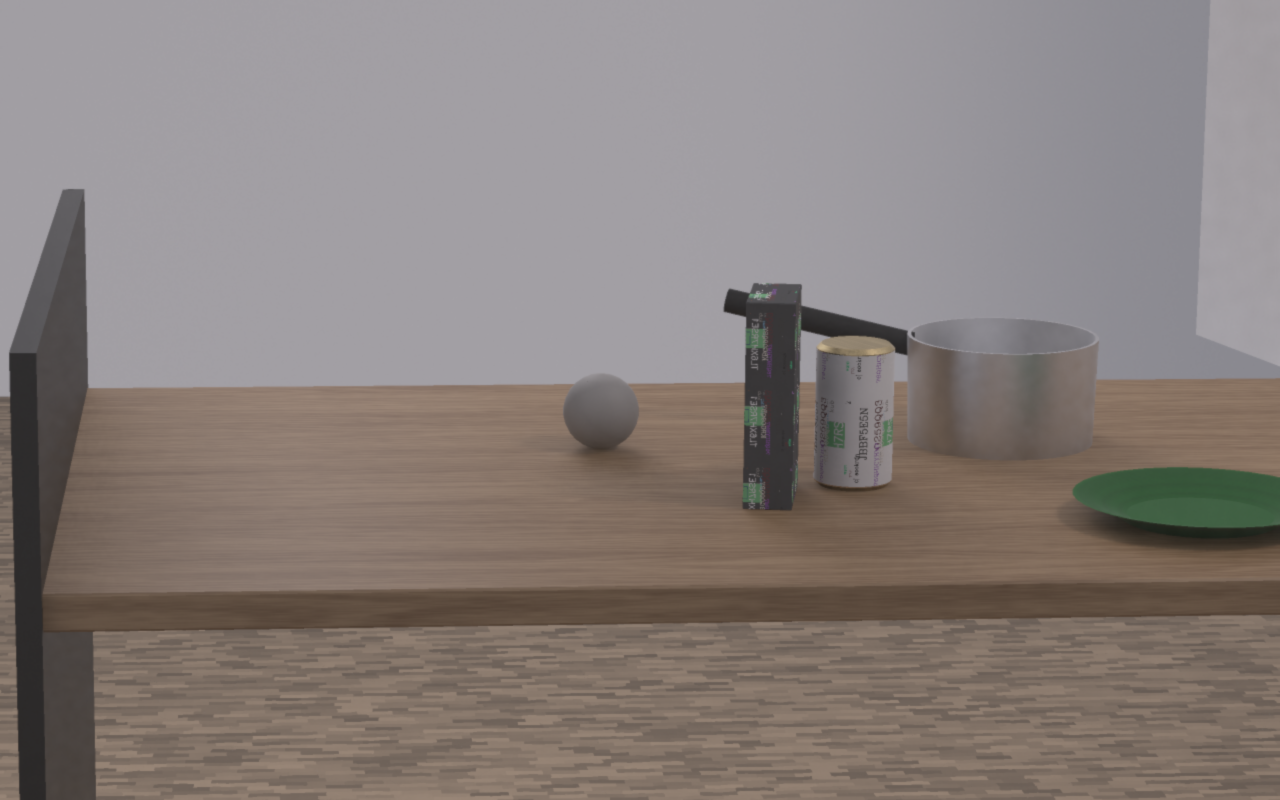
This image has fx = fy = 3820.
From the lens, the ball at (601, 411) is about 11 ft away.
From the lens, the plate at (1187, 500) is about 10 ft away.
Going straight from the pot at (982, 385) to the ball at (601, 411) covers 1 ft.
The camera is separated from the pot at (982, 385) by 11 ft.
The range from the camera to the can at (854, 413) is 11 ft.
In this photo, of the spot at (1130, 471) and the spot at (911, 675), the one closer to the camera is the spot at (1130, 471).
Of the spot at (410, 776) and the spot at (1245, 536), the one in front from the camera's view is the spot at (1245, 536).
The spot at (736, 649) has a depth from the camera of 20 ft.
